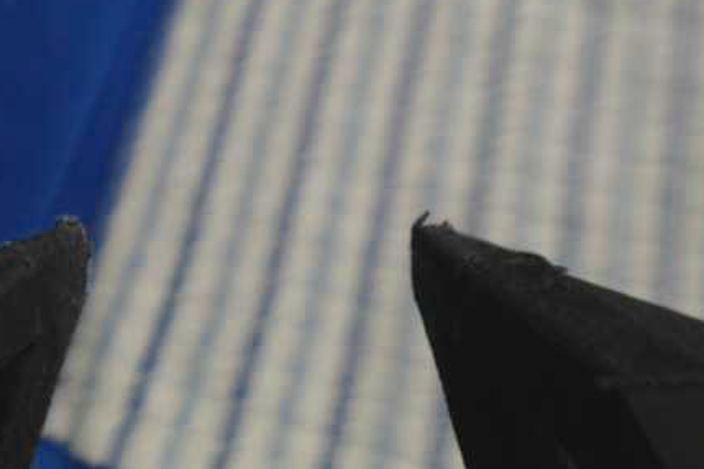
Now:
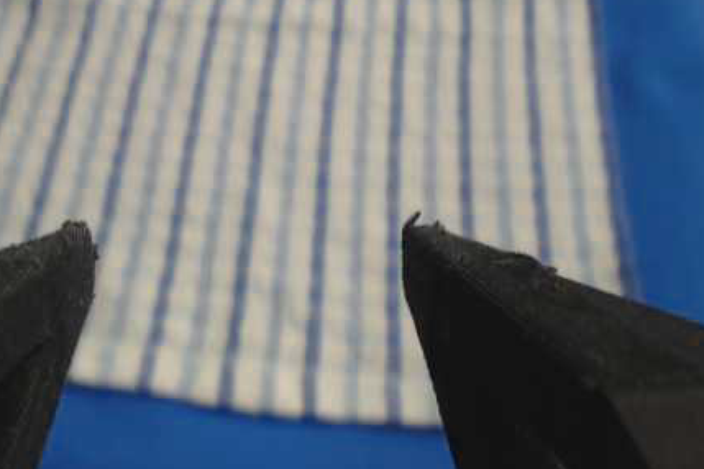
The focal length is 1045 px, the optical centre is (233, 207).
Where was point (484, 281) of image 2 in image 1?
on the gripper
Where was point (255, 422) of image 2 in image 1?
out of view
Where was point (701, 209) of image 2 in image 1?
out of view
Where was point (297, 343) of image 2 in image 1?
out of view
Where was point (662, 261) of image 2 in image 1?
out of view
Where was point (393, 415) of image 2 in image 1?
out of view
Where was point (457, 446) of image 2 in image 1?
on the gripper
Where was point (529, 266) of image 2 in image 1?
on the gripper
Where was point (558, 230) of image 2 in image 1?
out of view
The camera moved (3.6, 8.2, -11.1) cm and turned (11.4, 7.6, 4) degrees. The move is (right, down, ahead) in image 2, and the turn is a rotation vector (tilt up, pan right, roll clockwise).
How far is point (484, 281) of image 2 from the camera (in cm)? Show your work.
In image 1: it moves with the camera, so can't triangulate
Depth by eye ≈ 12.7 cm
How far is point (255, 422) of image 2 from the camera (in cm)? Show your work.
In image 1: out of view, so can't triangulate
Depth by eye ≈ 33.2 cm
